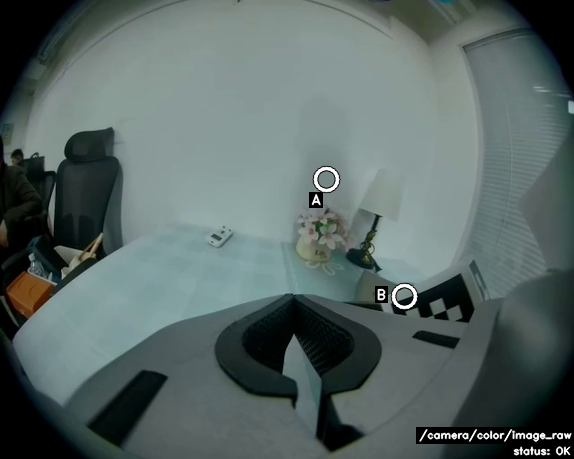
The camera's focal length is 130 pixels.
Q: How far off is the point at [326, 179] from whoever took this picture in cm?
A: 47.5 cm, roughly.
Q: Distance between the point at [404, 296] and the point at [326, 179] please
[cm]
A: Approximately 46.7 cm.
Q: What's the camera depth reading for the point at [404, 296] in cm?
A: About 7.0 cm from the camera.
